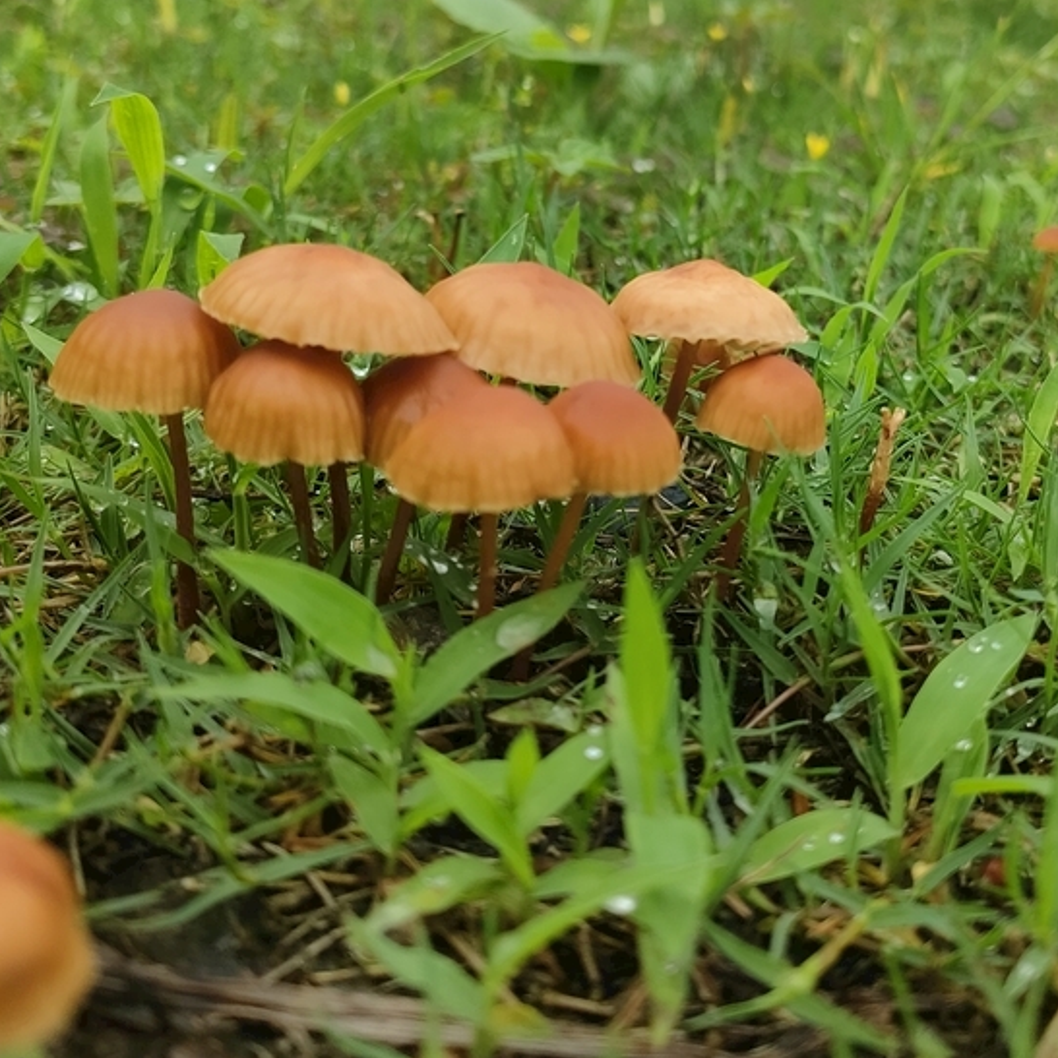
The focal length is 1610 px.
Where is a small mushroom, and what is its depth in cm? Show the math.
Pixel: (150, 382)
Edge pixels: (128, 295), (196, 617)
Span in the image = sqrt((196 - 128)^2 + (617 - 295)^2) = 329 px
True span ≈ 3.6 cm
Depth = focal length * true span / span in the image = 1610 * 3.6 / 329 = 17.6 cm
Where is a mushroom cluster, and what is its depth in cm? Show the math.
Pixel: (450, 386)
Edge pixels: (53, 380), (820, 398)
Span in the image = sqrt((820 - 53)^2 + (398 - 380)^2) = 767 px
True span ≈ 8.3 cm
Depth = focal length * true span / span in the image = 1610 * 8.3 / 767 = 17.4 cm
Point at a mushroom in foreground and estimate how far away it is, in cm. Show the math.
Pixel: (328, 311)
Edge pixels: (231, 262), (440, 353)
Span in the image = sqrt((440 - 231)^2 + (353 - 262)^2) = 228 px
True span ≈ 2.4 cm
Depth = focal length * true span / span in the image = 1610 * 2.4 / 228 = 16.9 cm
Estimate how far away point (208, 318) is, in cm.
18.0
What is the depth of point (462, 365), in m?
0.178
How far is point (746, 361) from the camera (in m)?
0.198
